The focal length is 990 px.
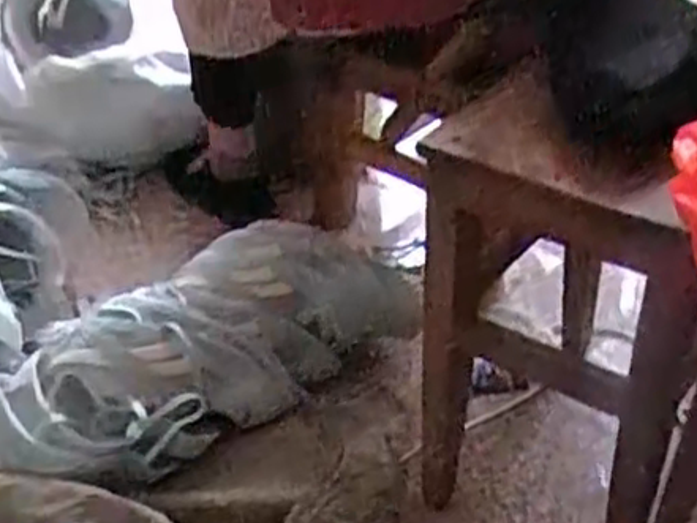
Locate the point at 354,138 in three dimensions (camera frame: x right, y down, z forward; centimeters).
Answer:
(0.8, -16.2, 129.8)

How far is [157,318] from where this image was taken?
1034mm

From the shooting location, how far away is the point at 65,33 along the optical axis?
62.48 inches

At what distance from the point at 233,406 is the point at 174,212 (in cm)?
48.4

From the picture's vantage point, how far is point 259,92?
1.296m

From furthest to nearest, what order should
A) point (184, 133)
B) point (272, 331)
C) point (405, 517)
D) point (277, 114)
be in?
1. point (184, 133)
2. point (277, 114)
3. point (272, 331)
4. point (405, 517)

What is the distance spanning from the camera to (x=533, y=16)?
40.58 inches

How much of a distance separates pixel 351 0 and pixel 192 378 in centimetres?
43.1

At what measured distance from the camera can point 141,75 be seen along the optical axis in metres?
1.456

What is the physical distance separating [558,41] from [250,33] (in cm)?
36.9

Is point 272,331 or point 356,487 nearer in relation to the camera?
point 356,487

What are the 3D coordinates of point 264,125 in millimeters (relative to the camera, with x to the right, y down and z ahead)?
(-114, -185, 1349)

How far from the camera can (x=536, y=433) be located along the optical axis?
1.087 meters

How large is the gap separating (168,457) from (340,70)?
49.9 cm

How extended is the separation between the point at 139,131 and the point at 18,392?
1.852ft

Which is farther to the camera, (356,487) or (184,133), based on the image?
(184,133)

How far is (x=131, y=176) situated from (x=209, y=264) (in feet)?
1.549

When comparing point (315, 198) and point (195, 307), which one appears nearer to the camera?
point (195, 307)

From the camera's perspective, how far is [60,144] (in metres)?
1.578

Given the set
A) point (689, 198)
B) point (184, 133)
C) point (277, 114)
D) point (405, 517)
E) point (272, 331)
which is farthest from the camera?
point (184, 133)

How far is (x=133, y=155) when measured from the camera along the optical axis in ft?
5.041

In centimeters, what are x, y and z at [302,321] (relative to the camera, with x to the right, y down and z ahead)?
(-5.1, 6.7, 109.9)

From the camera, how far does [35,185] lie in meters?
1.326
